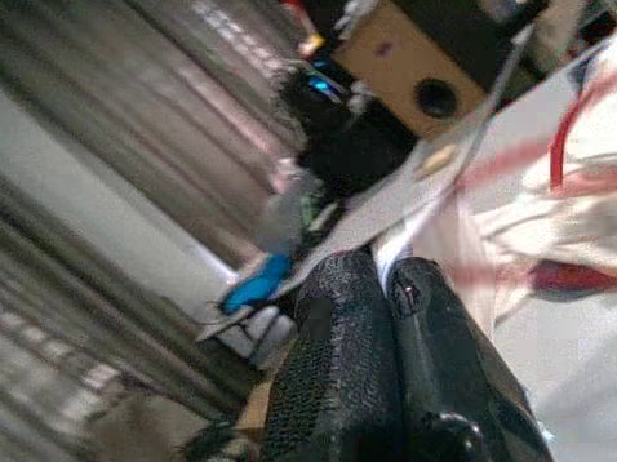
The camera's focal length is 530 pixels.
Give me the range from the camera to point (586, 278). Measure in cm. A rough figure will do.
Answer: Its depth is about 46 cm.
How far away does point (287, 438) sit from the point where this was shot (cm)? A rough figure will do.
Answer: About 6 cm.
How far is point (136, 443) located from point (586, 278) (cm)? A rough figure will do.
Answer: About 101 cm apart.
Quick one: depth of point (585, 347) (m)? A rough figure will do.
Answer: Its depth is about 0.42 m.
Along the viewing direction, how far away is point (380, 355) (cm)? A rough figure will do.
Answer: I'd estimate 7 cm.
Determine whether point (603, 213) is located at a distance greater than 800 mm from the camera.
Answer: no
